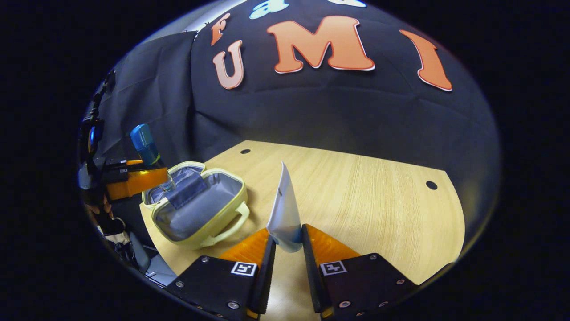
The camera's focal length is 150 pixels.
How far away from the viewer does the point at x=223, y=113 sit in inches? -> Roughly 29.9 inches.
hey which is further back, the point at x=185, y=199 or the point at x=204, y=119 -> The point at x=204, y=119.
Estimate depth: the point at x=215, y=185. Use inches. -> Roughly 18.1 inches.
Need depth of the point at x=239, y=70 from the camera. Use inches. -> Roughly 20.5 inches.
